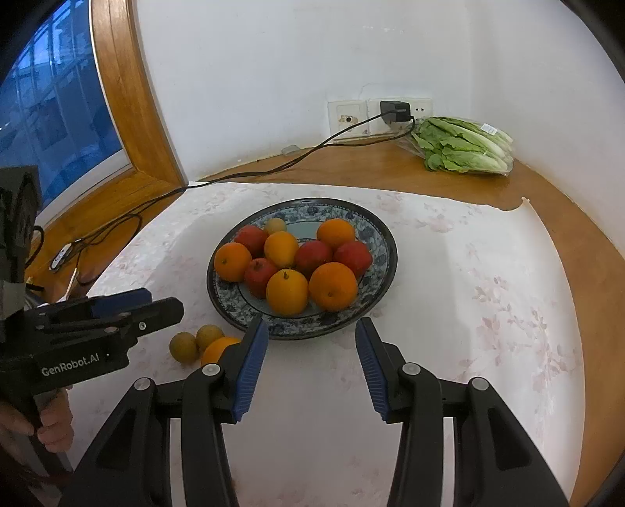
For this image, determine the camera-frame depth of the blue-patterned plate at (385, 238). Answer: The range from the camera to the blue-patterned plate at (385, 238) is 21.7 cm.
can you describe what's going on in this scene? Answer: a patterned plate piled with oranges and other round fruit sits on a pale floral cloth over a wooden table, with a few more fruits beside it. black gripper jaws reach in from the bottom, and another gripper held by a hand is on the left. behind the plate there's a bag of leafy greens, a cable running to a wall outlet, and a wood-framed window.
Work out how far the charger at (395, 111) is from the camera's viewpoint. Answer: Measured from the camera, the charger at (395, 111) is 37.9 cm away.
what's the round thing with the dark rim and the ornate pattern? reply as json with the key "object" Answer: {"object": "plate"}
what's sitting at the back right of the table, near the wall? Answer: it's a leafy green vegetable that looks like lettuce, in a clear plastic bag.
